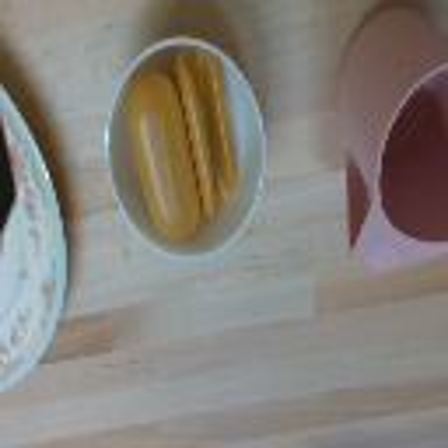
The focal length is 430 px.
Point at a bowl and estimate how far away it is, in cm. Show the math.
Position in the image: (215, 236)
Edge pixels: (106, 148), (264, 148)
Span in pixels = 264 - 106 = 158 px
Real span ≈ 11.6 cm
Depth = focal length * real span / span in pixels = 430 * 11.6 / 158 = 31.6 cm
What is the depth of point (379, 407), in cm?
44.9
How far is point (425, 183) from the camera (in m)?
0.299
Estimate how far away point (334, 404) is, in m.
0.447
